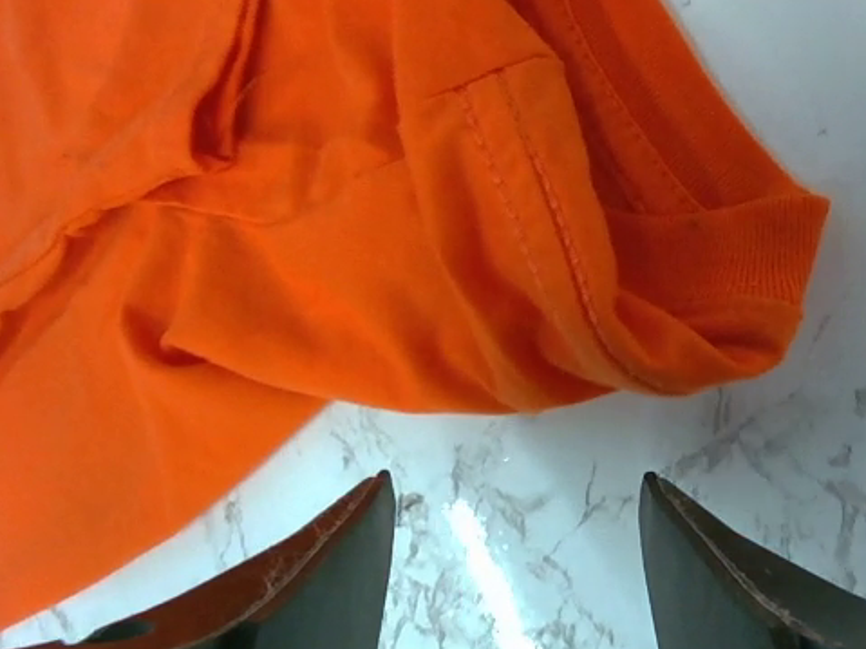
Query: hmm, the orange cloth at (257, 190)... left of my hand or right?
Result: left
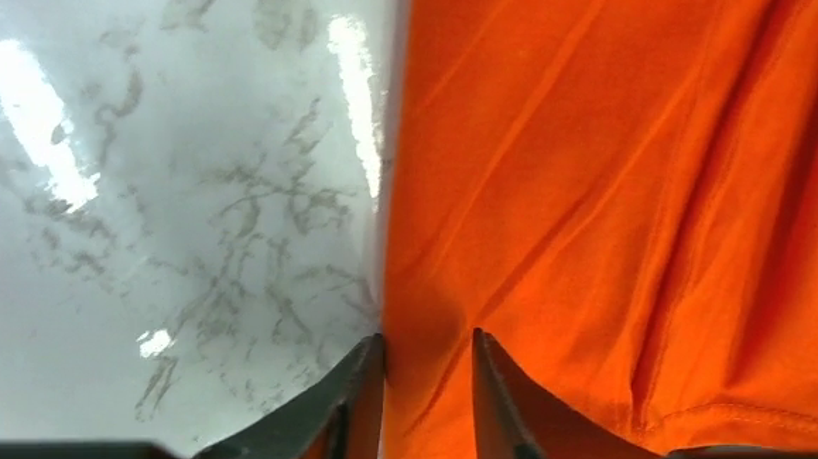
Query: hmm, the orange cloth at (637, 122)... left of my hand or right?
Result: right
